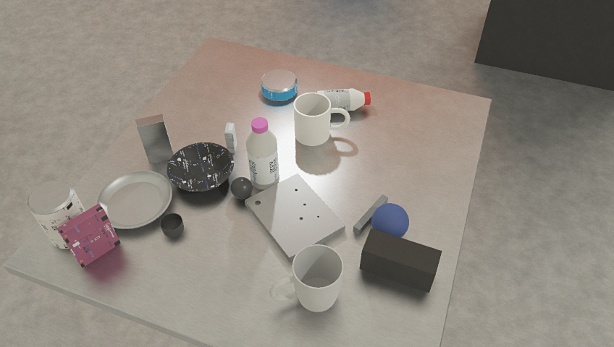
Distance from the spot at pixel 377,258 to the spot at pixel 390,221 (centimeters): 7
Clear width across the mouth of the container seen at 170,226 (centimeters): 4
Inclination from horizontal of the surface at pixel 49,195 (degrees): 0
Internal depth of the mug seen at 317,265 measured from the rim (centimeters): 9
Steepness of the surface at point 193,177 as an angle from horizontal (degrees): 0
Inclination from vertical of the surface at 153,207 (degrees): 90
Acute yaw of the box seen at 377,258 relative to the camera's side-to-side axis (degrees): 22
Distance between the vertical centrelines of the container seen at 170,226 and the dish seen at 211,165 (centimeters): 14
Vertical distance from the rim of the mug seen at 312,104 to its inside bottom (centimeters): 8
